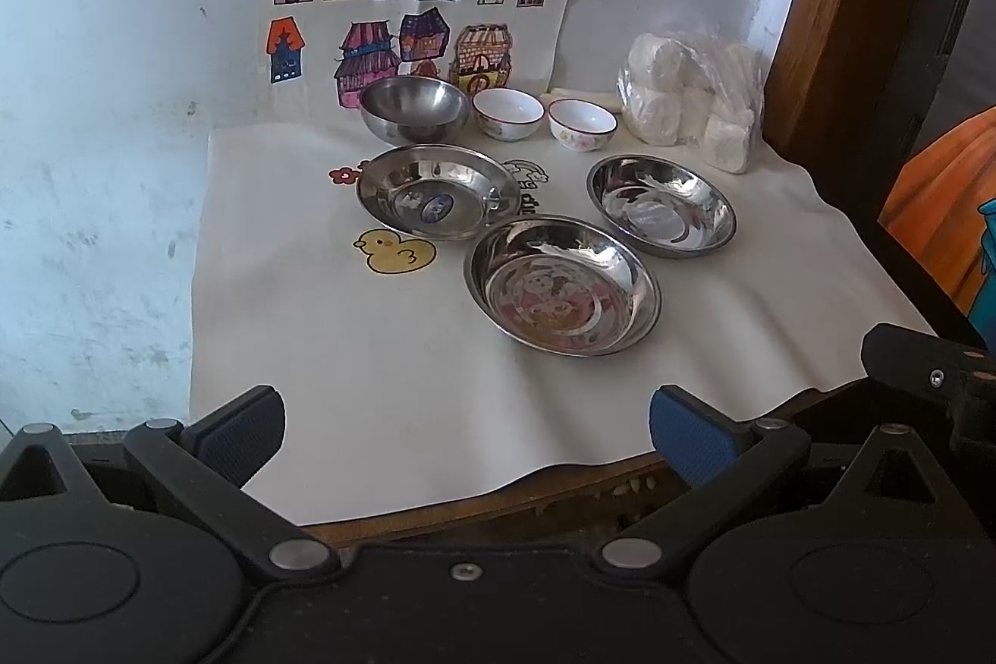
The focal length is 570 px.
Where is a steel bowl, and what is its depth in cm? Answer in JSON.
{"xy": [559, 284], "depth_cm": 50.2}
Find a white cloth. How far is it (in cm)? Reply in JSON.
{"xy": [412, 401], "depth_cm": 39.9}
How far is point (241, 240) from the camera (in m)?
0.502
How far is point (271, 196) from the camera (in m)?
0.556
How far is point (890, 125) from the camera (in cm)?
75.1
